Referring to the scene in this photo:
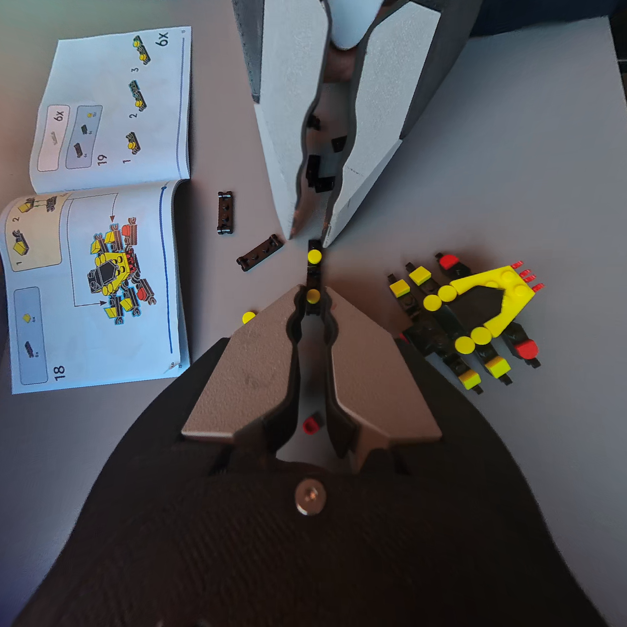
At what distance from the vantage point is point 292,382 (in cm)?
7.8

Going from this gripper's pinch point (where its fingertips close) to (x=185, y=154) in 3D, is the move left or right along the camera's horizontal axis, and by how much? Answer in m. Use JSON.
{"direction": "left", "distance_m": 0.084}

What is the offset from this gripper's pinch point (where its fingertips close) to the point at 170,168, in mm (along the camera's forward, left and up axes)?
(20, 93, 80)

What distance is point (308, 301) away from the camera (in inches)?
5.87

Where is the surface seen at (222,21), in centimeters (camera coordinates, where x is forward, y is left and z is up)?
(20.1, 6.9, 22.4)

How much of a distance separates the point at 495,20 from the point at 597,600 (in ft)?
1.112

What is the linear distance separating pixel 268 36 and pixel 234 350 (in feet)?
0.398

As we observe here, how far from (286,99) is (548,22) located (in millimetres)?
229

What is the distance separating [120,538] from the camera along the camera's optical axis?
0.045 meters

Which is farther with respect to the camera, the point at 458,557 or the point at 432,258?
the point at 432,258

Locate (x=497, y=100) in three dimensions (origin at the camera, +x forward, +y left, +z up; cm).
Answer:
(17.8, -12.5, 14.4)

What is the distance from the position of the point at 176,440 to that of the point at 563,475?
0.179 metres

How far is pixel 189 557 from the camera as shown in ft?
0.139

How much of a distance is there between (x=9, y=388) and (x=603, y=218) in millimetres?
362

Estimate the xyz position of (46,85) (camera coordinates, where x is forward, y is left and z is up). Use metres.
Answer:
(0.195, 0.198, 0.169)

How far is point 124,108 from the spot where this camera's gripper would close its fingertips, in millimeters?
188

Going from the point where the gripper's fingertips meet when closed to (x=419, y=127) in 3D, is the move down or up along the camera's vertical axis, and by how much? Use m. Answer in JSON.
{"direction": "up", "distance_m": 0.109}

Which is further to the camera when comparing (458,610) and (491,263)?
(491,263)

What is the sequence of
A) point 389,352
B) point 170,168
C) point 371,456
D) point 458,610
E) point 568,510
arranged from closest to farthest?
point 458,610, point 371,456, point 389,352, point 568,510, point 170,168

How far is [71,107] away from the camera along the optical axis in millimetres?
186

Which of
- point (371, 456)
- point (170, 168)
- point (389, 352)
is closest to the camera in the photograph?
point (371, 456)

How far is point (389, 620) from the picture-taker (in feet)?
0.122

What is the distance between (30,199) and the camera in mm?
159

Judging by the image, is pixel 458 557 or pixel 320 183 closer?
pixel 458 557

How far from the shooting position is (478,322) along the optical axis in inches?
4.69

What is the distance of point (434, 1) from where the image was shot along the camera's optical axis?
97 mm

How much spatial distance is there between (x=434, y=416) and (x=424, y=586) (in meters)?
0.035
